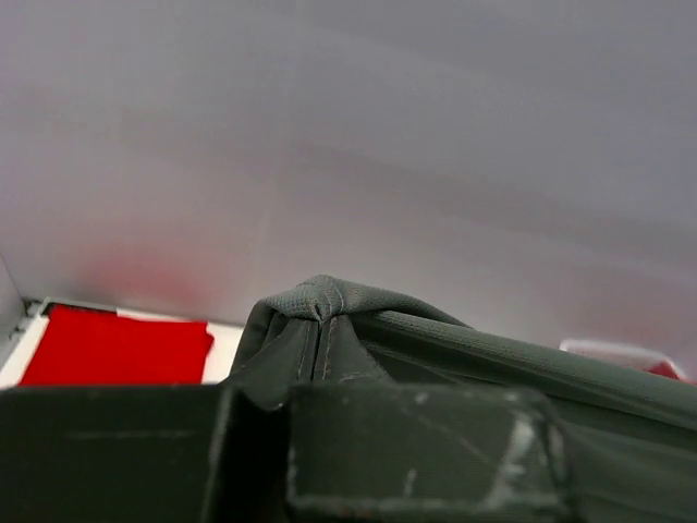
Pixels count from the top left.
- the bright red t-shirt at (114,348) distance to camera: 63.7cm
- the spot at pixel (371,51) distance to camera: 43.8cm
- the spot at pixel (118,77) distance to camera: 45.3cm
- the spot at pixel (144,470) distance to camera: 3.1cm
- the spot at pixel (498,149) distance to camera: 51.7cm
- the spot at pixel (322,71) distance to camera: 45.1cm
